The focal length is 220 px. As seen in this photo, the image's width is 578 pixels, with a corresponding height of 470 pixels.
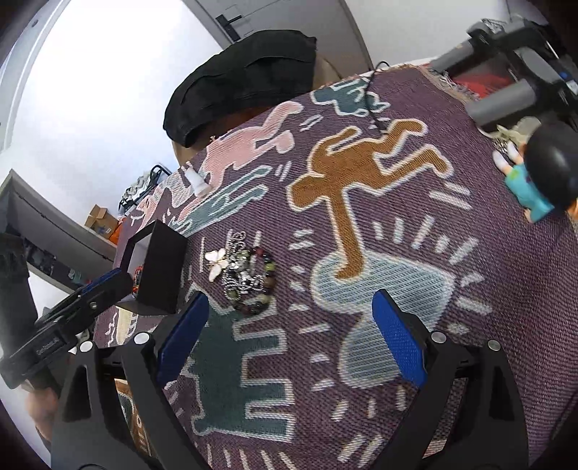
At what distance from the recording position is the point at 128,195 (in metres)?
1.631

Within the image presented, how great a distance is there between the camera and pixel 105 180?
5.320 ft

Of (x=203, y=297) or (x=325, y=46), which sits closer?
(x=203, y=297)

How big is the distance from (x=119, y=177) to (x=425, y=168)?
2366 mm

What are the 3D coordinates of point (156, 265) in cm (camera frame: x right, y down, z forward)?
(-16.8, 4.3, 24.3)

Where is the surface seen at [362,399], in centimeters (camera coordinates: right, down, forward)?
(5.1, 11.7, 11.6)

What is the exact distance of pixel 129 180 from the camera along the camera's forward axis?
1714 mm

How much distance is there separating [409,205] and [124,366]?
21.7 cm

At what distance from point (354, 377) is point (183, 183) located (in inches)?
17.54

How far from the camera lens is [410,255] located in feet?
0.507

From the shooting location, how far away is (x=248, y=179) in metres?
0.307

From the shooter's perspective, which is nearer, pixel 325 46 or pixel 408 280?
pixel 408 280

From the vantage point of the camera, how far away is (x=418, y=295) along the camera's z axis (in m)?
0.136

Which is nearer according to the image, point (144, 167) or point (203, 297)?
point (203, 297)

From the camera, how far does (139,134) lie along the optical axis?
140.1 cm

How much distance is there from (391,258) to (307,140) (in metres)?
0.203

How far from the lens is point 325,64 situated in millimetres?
440
